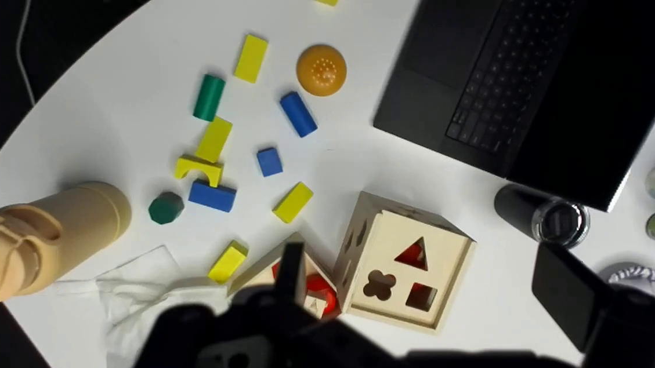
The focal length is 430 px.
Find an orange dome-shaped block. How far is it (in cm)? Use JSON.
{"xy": [321, 65], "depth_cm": 60.1}
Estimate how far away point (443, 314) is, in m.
0.566
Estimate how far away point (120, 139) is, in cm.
61.3
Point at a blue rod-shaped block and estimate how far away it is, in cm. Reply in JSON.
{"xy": [295, 109], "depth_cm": 60.0}
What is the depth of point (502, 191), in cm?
67.4
